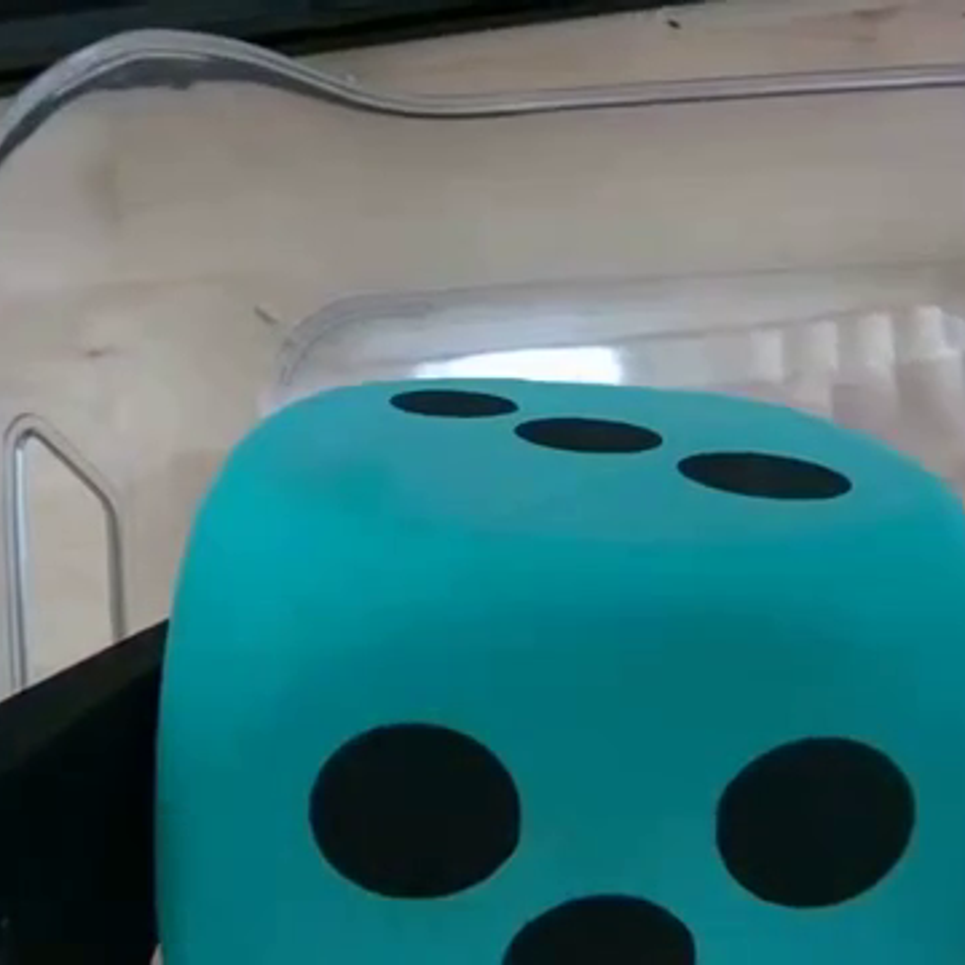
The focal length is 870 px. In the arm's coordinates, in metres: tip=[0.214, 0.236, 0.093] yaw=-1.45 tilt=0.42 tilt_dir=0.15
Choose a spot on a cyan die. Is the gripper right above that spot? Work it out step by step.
Cyan die: at (601, 700)
Going straight down, the gripper lands at: (576, 642)
Gap right in the picture ≈ -0.001 m
Gap up in the picture ≈ 0.000 m
Picture right, in the arm's axes = (cos(yaw), sin(yaw)) = (cos(-1.45), sin(-1.45)) = (0.121, -0.993)
Picture up, in the arm's axes = (-sin(yaw), cos(yaw)) = (0.993, 0.121)
Move = gap right × picture right + gap up × picture up = -0.001 × (0.121, -0.993) + 0.000 × (0.993, 0.121) = (0.000, 0.001) m
Goal = tip + move = (0.214, 0.236) + (0.000, 0.001) = (0.214, 0.237) m
Length of the move = √(0.000² + 0.001²) = 0.001 m
Lined up (within 0.02 m)? 0.001 < 0.02, so yes
